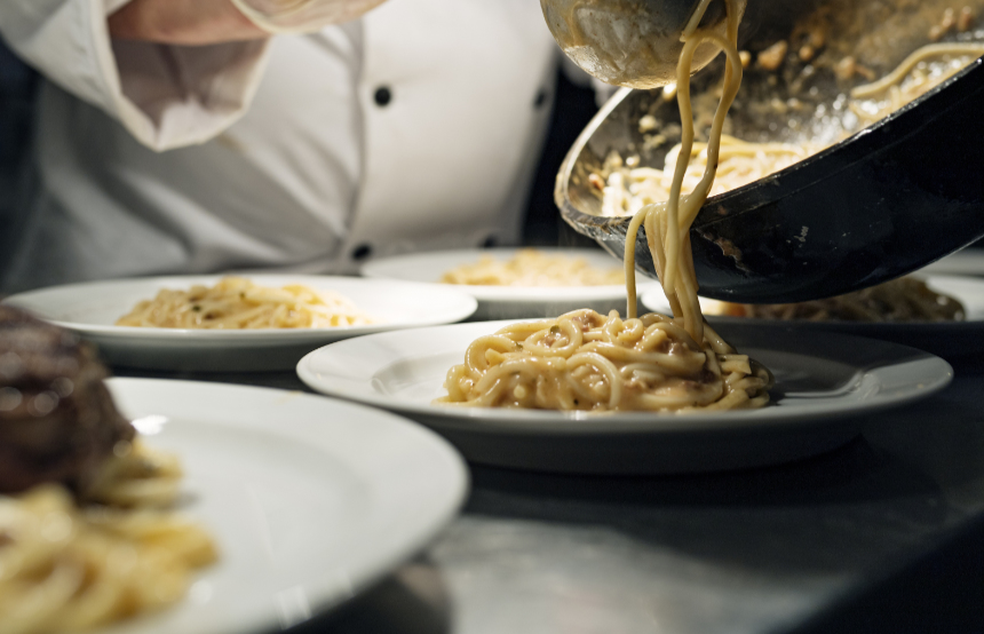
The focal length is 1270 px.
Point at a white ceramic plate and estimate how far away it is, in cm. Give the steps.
Location: (636, 441)
Edge pixels: (298, 372), (943, 386)
Size in pixels = sqrt((943 - 298)^2 + (386 - 372)^2) = 645 px
True size: about 27.8 cm
Depth = focal length * true size / size in pixels = 1270 * 27.8 / 645 = 54.7 cm
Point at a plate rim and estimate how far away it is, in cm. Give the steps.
Location: (621, 420)
Edge pixels: (306, 383), (951, 379)
Size in pixels = sqrt((951 - 306)^2 + (383 - 379)^2) = 645 px
True size: about 25.5 cm
Depth = focal length * true size / size in pixels = 1270 * 25.5 / 645 = 50.2 cm
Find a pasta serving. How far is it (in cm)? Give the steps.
Location: (604, 366)
Edge pixels: (451, 369), (767, 371)
Size in pixels = sqrt((767 - 451)^2 + (371 - 369)^2) = 316 px
True size: about 15.6 cm
Depth = focal length * true size / size in pixels = 1270 * 15.6 / 316 = 62.7 cm
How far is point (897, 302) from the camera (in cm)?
82.9
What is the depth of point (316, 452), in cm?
49.0
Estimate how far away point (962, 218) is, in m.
0.61
